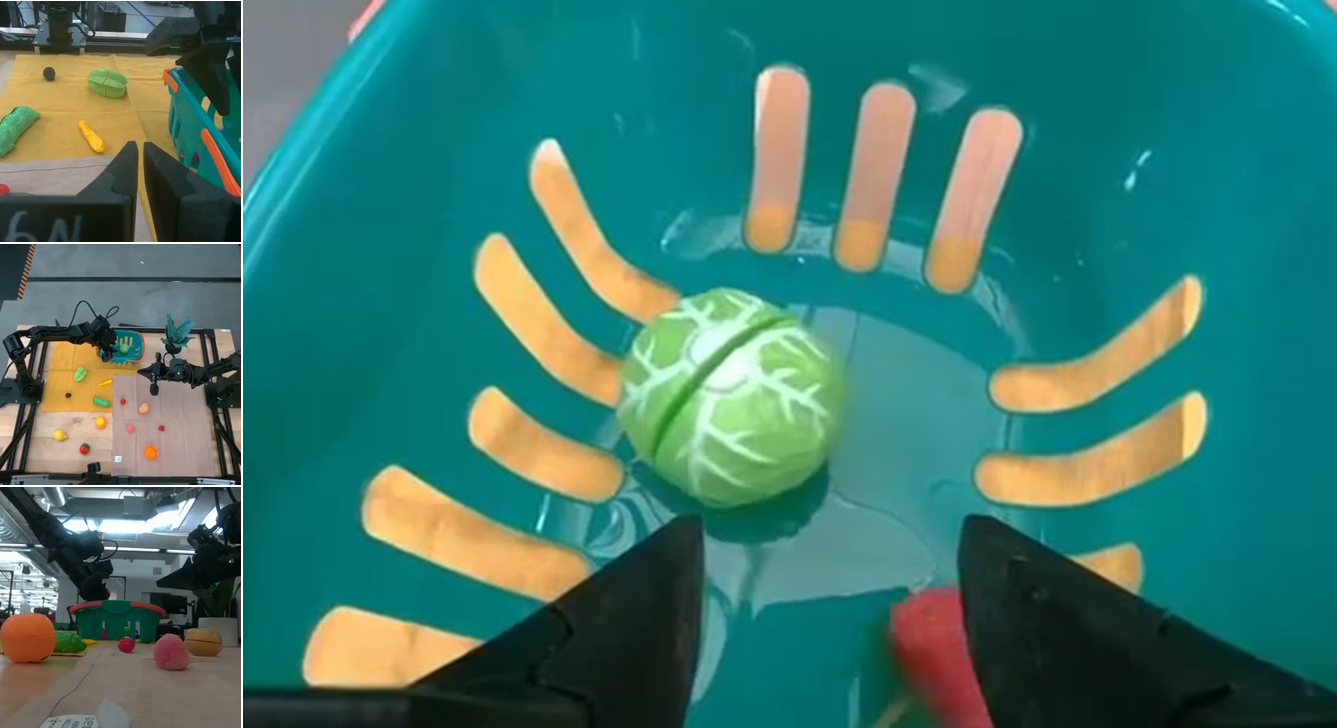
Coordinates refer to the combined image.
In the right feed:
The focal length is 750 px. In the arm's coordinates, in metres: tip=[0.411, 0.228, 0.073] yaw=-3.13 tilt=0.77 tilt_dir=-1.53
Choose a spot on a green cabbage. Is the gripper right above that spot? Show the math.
Green cabbage: pixel (731, 395)
Going straight down, the gripper lands at: (821, 626)
Offset right in the image ≈ -0.017 m
Offset up in the image ≈ 0.036 m
Image right, in the arm's axes = (cos(yaw), sin(yaw)) = (cos(-3.13), sin(-3.13)) = (-1.000, -0.012)
Image up, in the arm's axes = (-sin(yaw), cos(yaw)) = (0.012, -1.000)
Move = offset right × image right + offset up × image up = -0.017 × (-1.000, -0.012) + 0.036 × (0.012, -1.000) = (0.017, -0.036) m
Target = tip + move = (0.411, 0.228) + (0.017, -0.036) = (0.428, 0.192) m
Length of the move = √(0.017² + (-0.036)²) = 0.040 m
Lined up (within 0.02 m)? 0.040 ≥ 0.02, so no
